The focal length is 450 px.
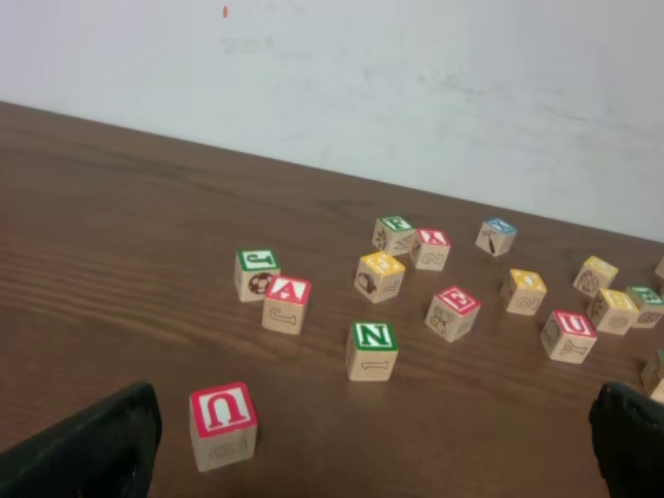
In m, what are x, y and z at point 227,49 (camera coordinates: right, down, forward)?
(-0.126, -0.243, 0.558)

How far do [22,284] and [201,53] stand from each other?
35.0 centimetres

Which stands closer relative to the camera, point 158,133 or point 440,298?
point 440,298

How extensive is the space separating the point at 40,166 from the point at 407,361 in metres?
0.433

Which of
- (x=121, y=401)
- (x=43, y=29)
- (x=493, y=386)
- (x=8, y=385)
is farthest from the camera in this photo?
(x=43, y=29)

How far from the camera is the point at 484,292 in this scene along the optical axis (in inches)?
16.91

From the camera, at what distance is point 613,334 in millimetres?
403

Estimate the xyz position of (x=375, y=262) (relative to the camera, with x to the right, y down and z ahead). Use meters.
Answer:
(0.039, 0.011, 0.389)

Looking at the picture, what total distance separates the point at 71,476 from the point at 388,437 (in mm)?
234

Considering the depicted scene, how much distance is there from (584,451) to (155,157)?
21.09 inches

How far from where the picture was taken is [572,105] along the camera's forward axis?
53.3 cm

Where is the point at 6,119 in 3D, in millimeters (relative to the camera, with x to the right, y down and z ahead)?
(-399, -159, 586)

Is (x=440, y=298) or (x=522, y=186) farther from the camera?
(x=522, y=186)

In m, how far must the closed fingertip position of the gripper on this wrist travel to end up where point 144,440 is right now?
0.046

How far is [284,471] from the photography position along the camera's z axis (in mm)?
253

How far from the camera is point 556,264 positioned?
1.634ft

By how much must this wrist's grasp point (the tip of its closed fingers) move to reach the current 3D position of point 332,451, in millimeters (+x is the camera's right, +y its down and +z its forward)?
(-7, 86, 172)

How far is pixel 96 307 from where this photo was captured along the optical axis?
337 mm

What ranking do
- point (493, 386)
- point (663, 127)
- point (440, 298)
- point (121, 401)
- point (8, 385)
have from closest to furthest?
point (121, 401), point (8, 385), point (493, 386), point (440, 298), point (663, 127)

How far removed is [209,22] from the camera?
54.6 cm

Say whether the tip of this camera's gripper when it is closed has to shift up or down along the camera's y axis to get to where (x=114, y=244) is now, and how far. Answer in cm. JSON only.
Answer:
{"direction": "up", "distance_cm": 3.8}

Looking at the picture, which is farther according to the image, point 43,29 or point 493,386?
point 43,29

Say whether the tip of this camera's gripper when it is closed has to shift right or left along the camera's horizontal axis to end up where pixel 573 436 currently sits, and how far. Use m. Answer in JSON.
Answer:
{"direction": "right", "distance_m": 0.161}

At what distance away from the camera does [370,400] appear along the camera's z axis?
11.86 inches

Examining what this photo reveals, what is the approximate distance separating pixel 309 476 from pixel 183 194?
0.341m

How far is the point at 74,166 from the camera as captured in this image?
0.511 m

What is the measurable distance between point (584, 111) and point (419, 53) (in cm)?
21.9
